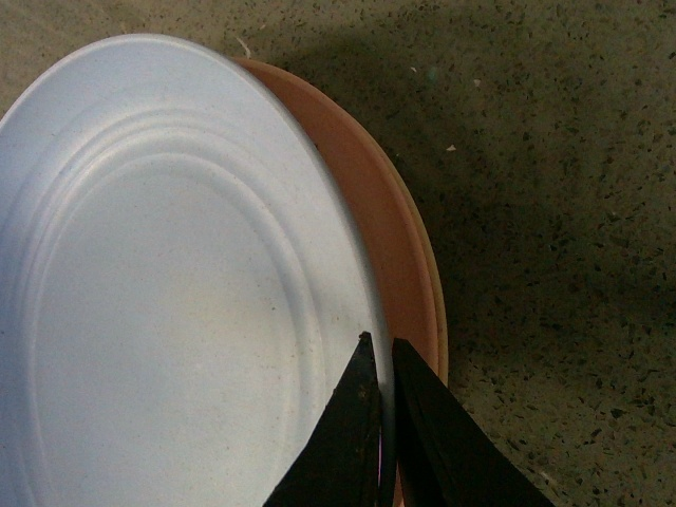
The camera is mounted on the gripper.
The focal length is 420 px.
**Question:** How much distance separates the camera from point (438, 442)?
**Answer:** 6.7 cm

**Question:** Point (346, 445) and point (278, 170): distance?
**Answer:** 8.1 cm

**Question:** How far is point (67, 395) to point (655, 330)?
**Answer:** 21.1 cm

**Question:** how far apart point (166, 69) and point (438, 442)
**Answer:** 13.2 cm

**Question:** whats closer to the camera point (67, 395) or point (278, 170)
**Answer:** Point (278, 170)

